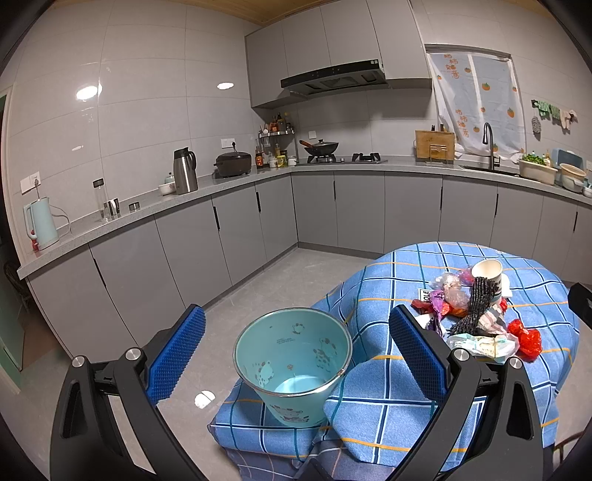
From the viewpoint, the spot at pixel x=365, y=238 is farther than the spot at pixel x=313, y=419 by approximately 1.46 m.
Looking through the camera, the spot at pixel x=285, y=192 is about 1.94 m away.
The segment joining the spot at pixel x=269, y=94 and the spot at pixel x=428, y=196 has a length of 1.79 m.
Between the spot at pixel x=428, y=196 and the spot at pixel x=269, y=94, the one closer to the camera is the spot at pixel x=428, y=196.
Seen from the camera, the spot at pixel x=337, y=279 lies at a depth of 1.67 m.
The distance from the camera to the spot at pixel x=328, y=73 comes out to 1.46 m.
The straight-line distance between the spot at pixel x=365, y=238 and the spot at pixel x=313, y=419 is 1.60 m.
